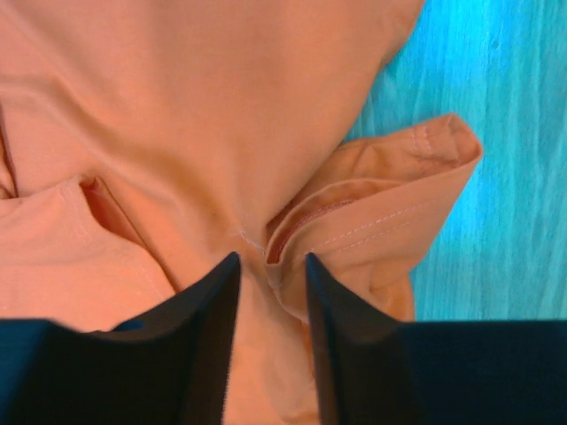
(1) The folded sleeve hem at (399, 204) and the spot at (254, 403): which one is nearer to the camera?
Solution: Pretty sure it's the folded sleeve hem at (399, 204).
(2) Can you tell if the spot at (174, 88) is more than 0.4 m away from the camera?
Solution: No.
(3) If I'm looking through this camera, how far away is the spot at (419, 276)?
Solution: The depth is 0.196 m.
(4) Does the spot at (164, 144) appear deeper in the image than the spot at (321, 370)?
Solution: Yes.
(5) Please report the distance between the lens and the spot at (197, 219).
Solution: 0.205 m from the camera.
